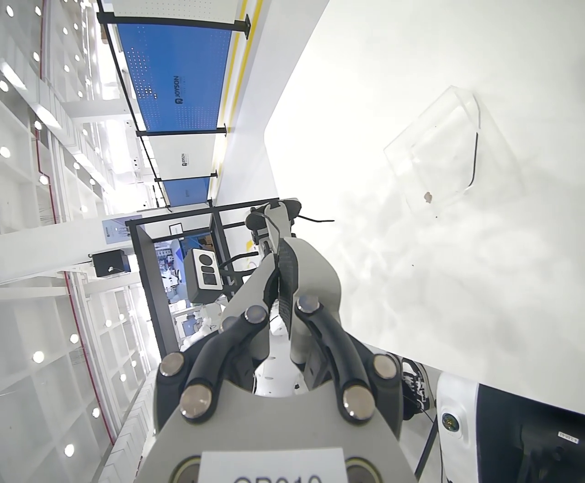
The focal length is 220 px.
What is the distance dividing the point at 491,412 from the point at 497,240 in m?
0.441

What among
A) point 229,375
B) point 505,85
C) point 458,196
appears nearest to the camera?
point 229,375

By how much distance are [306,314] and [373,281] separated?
0.349 m

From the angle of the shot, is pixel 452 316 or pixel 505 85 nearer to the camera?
pixel 505 85

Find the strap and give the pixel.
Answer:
[320,221]

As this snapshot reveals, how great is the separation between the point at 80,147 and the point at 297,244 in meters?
5.374

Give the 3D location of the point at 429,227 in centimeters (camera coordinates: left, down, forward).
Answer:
(-19.0, -1.5, 27.9)

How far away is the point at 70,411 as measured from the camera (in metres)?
2.822

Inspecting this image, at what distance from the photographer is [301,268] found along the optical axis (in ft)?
0.329

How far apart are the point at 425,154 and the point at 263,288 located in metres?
0.275

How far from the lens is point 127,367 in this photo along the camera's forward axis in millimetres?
4555

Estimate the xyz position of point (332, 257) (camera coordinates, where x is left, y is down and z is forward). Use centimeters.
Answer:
(-10.9, 4.2, 49.8)

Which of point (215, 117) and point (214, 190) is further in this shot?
point (214, 190)

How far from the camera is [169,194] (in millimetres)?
4071

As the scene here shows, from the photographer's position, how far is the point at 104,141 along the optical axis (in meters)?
4.420

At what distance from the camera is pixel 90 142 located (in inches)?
162.47

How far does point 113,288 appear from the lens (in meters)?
4.088

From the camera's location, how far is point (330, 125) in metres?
0.407
